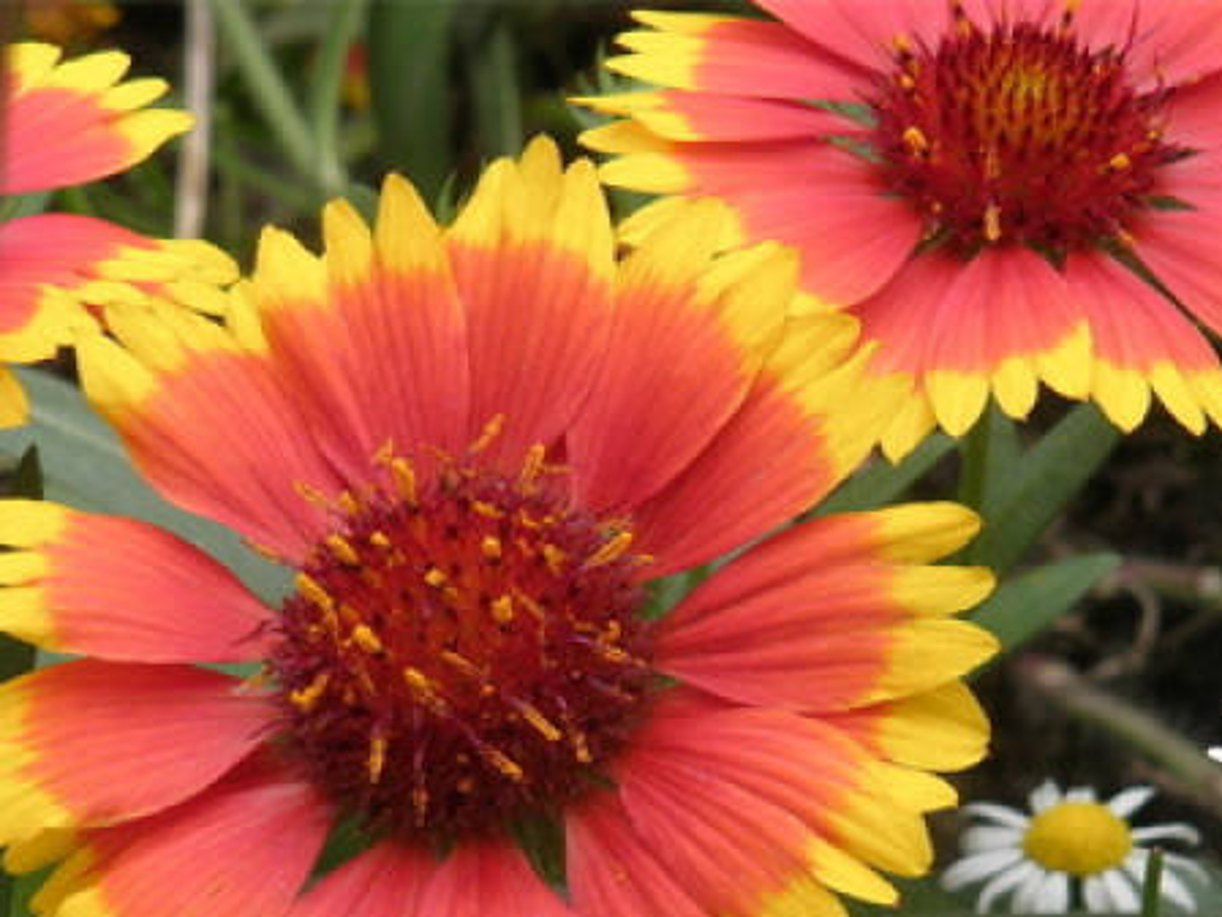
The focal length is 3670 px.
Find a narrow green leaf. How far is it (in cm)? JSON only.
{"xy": [1043, 485], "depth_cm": 33.0}
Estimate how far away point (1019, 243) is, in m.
0.310
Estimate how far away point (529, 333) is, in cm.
29.4
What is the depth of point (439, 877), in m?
0.274
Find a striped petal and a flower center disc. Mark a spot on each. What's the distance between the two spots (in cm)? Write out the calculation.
Striped petal: pixel (189, 885), depth ≈ 27.0 cm
Flower center disc: pixel (464, 651), depth ≈ 27.9 cm
Difference in the image plane ≈ 2.6 cm
Depth difference = 27.9 − 27.0 = 0.9 cm
Distance = √(difference in the image plane² + depth difference²) = √(2.6² + 0.9²) = 2.8 cm
